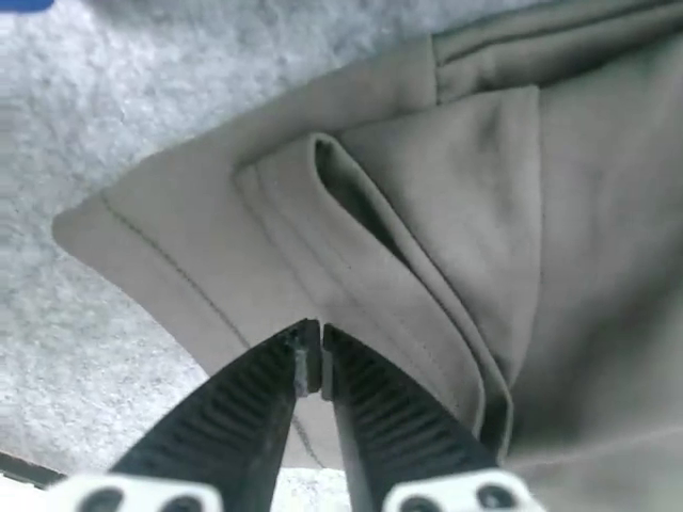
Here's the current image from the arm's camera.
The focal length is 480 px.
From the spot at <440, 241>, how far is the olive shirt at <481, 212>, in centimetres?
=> About 1.2cm, straight-line.
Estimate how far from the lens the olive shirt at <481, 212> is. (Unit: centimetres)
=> I'd say 11.1cm.
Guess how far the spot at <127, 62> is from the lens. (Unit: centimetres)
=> 11.0cm from the camera.
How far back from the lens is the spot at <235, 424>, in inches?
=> Roughly 3.6in from the viewpoint.
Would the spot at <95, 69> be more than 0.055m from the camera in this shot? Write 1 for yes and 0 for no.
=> 1
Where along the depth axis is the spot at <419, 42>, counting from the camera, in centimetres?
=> The depth is 9.9cm.
